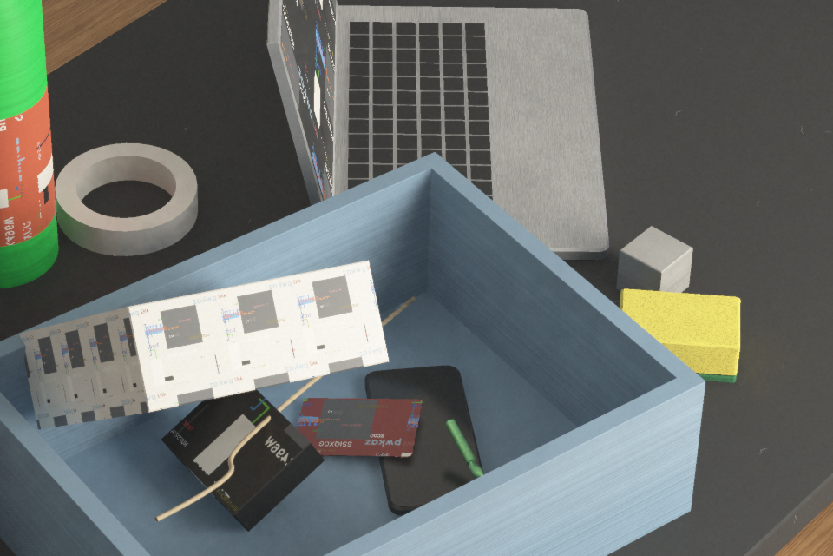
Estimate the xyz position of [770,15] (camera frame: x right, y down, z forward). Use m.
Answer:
(0.296, -0.220, 2.519)

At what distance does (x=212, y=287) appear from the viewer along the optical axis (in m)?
2.082

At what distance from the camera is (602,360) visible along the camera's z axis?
2060mm

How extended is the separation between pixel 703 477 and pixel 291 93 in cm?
40.3

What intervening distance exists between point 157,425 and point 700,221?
0.468 metres

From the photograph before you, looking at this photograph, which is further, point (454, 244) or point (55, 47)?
point (55, 47)

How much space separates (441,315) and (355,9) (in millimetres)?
381

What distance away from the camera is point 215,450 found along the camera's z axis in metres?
2.048

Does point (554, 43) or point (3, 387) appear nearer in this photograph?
point (3, 387)

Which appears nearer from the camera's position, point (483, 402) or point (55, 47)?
point (483, 402)

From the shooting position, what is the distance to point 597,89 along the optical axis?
2.433 m

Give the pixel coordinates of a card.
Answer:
(360, 426)

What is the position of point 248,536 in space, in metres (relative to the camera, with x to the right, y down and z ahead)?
(-0.114, 0.175, 2.033)

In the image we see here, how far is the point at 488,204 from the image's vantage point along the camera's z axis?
2.125 m

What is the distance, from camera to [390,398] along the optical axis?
6.987 ft

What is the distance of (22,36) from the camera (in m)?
2.098

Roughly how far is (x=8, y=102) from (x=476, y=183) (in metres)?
0.389

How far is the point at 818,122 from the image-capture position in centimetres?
240.7
